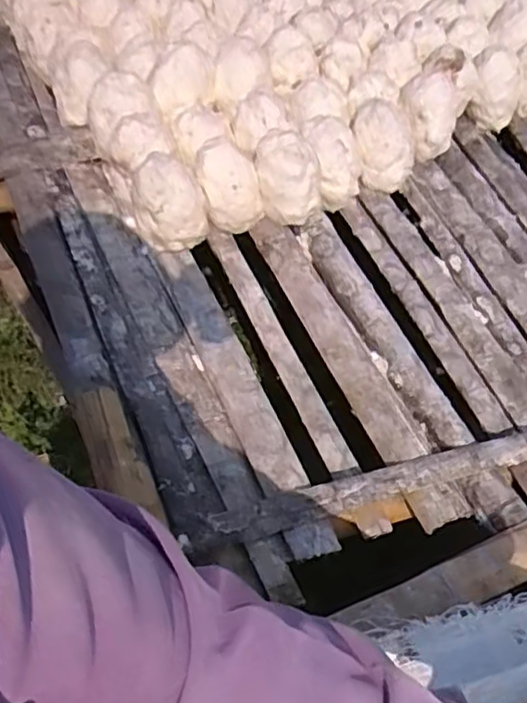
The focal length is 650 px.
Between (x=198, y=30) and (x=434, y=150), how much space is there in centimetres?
36.1

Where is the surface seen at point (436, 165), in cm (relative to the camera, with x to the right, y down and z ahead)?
(25.1, -26.1, 96.6)

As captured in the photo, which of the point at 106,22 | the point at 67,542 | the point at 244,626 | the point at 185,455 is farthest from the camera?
the point at 106,22

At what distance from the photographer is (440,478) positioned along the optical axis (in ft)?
2.14

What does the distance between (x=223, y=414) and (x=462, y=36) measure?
0.72 meters

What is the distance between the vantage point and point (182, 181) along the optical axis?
0.77 metres

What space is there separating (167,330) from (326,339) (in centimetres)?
18.1

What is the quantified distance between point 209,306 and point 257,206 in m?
0.15

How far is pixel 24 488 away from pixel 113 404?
434mm

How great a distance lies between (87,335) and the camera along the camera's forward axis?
2.435ft

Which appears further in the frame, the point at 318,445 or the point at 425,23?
the point at 425,23

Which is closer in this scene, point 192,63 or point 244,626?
point 244,626

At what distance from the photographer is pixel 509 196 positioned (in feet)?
3.09

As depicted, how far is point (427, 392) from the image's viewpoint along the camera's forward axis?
28.60 inches

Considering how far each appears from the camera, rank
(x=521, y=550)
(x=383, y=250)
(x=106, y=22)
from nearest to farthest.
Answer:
(x=521, y=550) → (x=383, y=250) → (x=106, y=22)

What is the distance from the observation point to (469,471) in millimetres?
662

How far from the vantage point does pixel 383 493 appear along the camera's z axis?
0.64 meters

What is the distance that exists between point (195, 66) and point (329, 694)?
2.596 feet

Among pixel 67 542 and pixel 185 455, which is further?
pixel 185 455

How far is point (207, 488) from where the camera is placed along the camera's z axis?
0.65 meters

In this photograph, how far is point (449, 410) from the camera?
71.4 centimetres

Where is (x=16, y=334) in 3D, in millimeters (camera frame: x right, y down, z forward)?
(-567, -29, 1575)

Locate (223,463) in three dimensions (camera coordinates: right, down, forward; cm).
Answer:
(-3.9, 11.6, 66.0)
